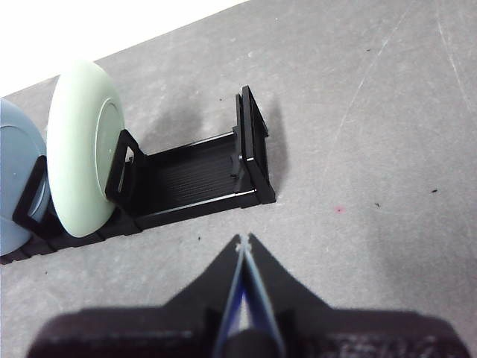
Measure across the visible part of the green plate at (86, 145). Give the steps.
True span ~ 18.3 cm
Edge pixels: (72, 236), (93, 63)
Span in the image = sqrt((93 - 72)**2 + (236 - 63)**2) = 174 px
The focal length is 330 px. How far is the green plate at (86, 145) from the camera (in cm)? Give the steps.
Distance = focal length * true span / span in the image = 330 * 18.3 / 174 = 34.7 cm
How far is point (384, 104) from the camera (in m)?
0.409
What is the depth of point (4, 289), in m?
0.446
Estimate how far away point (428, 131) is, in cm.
36.6
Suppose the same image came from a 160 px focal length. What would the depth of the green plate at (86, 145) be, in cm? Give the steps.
Distance = focal length * true span / span in the image = 160 * 18.3 / 174 = 16.8 cm
